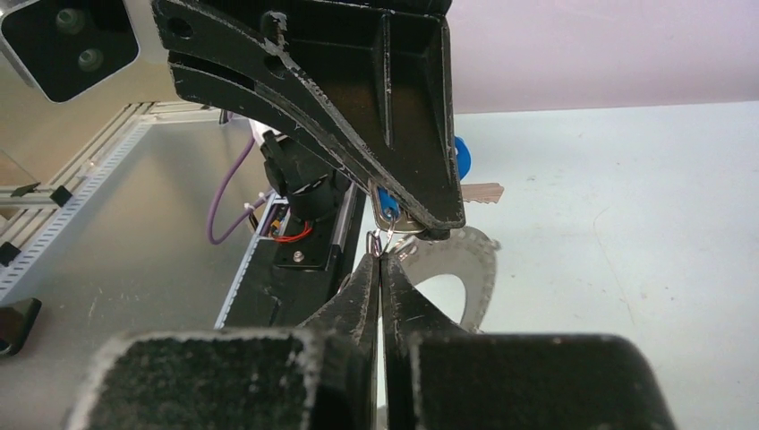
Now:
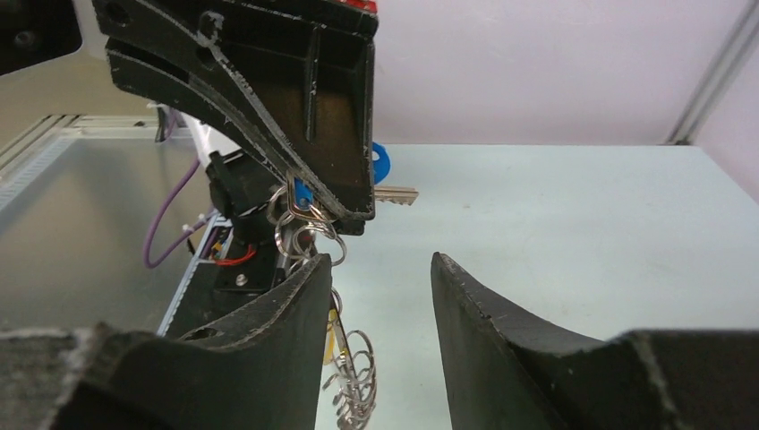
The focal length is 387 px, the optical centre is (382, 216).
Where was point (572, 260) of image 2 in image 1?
[654, 237]
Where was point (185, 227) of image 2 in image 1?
[247, 205]
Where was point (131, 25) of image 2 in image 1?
moved
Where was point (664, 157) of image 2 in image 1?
out of view
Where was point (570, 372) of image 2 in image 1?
on the gripper
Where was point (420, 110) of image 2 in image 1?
[479, 76]
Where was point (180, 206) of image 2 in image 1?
[243, 184]
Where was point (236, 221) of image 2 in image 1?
[292, 199]
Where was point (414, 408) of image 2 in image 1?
hidden
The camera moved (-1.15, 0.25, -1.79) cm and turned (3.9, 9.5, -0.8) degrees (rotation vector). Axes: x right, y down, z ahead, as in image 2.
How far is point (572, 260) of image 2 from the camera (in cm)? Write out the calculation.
Same point in image 1: (654, 237)
Lens distortion: small
With the camera's turn undone = (654, 237) rotated by (-3.9, -9.5, 0.8) degrees = (568, 263)
Shift in x = 568 - 572 = -4 px, too small to triangulate
Estimated depth ≈ 52.4 cm
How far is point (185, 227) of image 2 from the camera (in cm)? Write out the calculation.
Same point in image 1: (247, 205)
Lens distortion: small
With the camera's turn undone = (247, 205) rotated by (-3.9, -9.5, 0.8) degrees = (170, 229)
Shift in x = 170 - 185 = -15 px
Pixels from centre = 170 - 382 = -212 px
Depth = (focal length × move right - pixels from centre × move ahead) / shift = (387 × (-1.15) - (-212) × (-1.79)) / (-15) = (-445.05 - 379.48) / (-15) = -824.53 / (-15) = 55.0 cm
